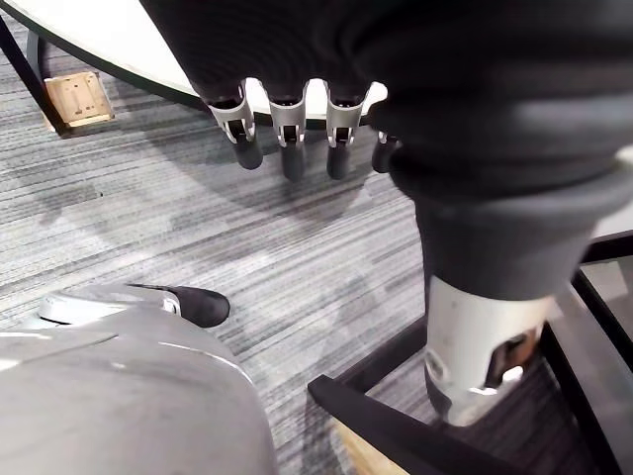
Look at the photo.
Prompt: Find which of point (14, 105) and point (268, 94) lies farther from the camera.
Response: point (14, 105)

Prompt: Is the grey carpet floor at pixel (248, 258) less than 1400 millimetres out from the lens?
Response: yes

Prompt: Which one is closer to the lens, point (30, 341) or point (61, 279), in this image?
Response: point (30, 341)

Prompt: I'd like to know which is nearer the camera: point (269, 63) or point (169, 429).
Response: point (269, 63)

